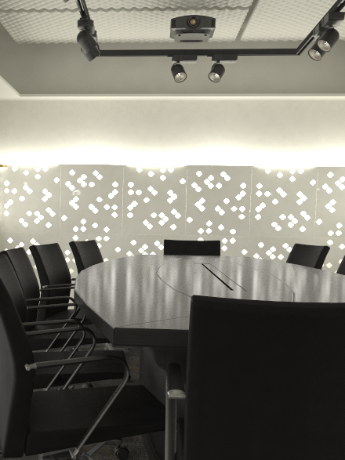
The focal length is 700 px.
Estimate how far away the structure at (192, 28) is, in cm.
522.8
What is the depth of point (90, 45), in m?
4.313
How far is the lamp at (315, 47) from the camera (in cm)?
420.1
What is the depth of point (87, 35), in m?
4.092
